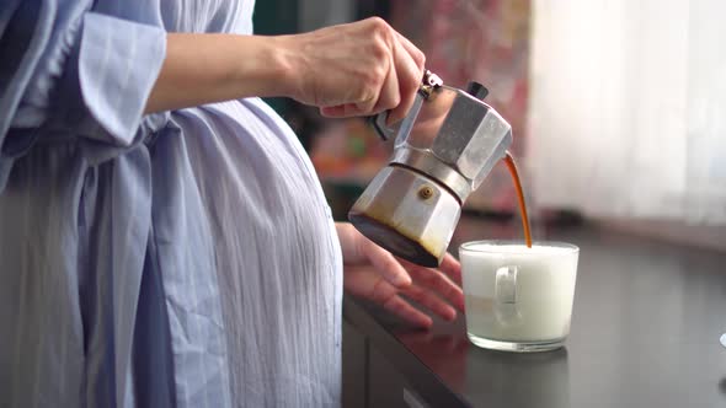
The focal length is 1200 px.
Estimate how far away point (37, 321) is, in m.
0.818
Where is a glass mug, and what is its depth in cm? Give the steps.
Pixel: (518, 294)
Opposite edges: (463, 277), (571, 310)
Span in the image = sqrt((571 - 463)**2 + (310 - 277)**2) = 113 px
Actual span ~ 8.6 cm
Depth = focal length * actual span / span in the image = 1200 * 8.6 / 113 = 91.3 cm
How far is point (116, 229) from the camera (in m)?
0.820
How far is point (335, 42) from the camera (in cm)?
81.5
